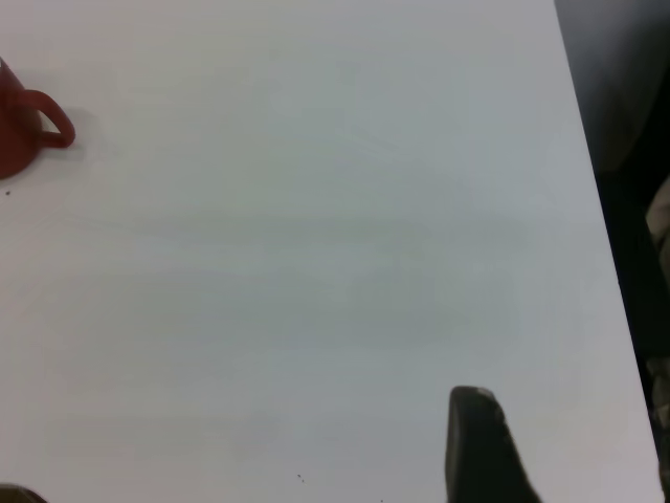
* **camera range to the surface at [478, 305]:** 51.0 centimeters
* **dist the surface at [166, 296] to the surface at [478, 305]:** 25.1 centimeters
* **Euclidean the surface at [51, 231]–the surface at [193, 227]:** 11.9 centimeters
